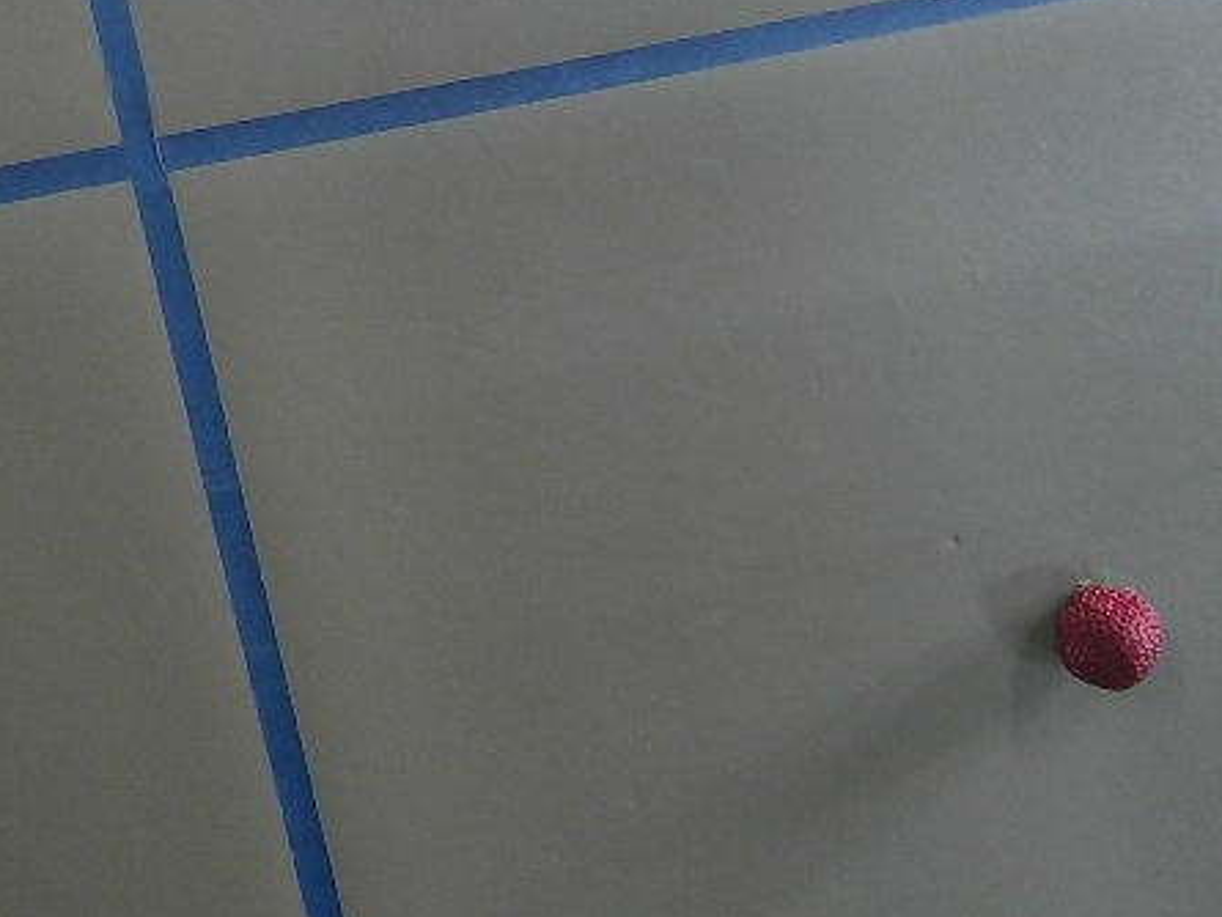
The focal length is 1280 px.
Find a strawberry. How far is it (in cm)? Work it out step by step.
Position in the image: (1110, 630)
Opposite edges: (1088, 682), (1129, 590)
Size in the image = √((1129 - 1088)² + (682 - 590)²) = 101 px
Actual size ≈ 3.0 cm
Distance = focal length · actual size / size in the image = 1280 · 3.0 / 101 = 38.0 cm
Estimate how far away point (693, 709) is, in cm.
37.6
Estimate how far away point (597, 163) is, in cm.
36.7
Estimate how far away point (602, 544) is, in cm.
37.1
